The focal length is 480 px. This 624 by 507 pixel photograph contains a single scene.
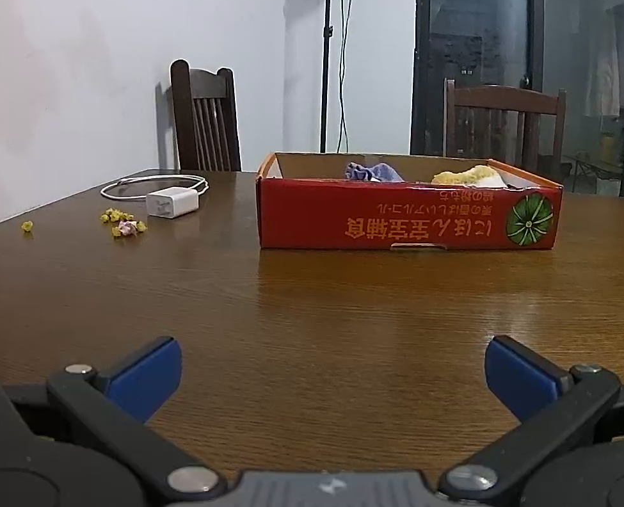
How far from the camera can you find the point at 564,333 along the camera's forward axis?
303mm

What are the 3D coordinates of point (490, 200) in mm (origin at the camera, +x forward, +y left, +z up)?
(457, -180, 53)

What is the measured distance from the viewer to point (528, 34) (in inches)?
76.23

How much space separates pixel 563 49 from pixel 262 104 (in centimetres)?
147.1

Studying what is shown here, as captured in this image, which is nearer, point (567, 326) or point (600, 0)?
point (567, 326)

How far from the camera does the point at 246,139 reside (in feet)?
5.400

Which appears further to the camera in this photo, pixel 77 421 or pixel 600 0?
pixel 600 0

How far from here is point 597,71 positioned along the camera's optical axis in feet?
6.307

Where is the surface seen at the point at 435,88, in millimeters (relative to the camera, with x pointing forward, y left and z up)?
(2104, -580, 777)

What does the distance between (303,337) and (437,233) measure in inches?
8.72

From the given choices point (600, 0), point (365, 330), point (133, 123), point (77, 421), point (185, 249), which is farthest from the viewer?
point (600, 0)

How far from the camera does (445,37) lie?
6.657ft

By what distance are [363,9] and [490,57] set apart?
0.652m

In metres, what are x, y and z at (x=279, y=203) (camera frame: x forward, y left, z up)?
(0.457, 0.032, 0.047)

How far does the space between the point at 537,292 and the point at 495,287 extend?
0.038 metres

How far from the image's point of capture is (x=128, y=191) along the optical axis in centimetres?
74.9

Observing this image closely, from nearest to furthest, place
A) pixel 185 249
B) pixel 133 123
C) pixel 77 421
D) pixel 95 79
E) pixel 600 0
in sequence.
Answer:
1. pixel 77 421
2. pixel 185 249
3. pixel 95 79
4. pixel 133 123
5. pixel 600 0

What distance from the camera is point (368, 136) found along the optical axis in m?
2.112

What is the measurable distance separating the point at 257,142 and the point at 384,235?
1410mm

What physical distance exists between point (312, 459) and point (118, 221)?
45.4 centimetres

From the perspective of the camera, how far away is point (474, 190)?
45.5 cm

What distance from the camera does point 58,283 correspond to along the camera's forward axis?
14.73 inches

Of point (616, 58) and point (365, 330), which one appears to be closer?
point (365, 330)
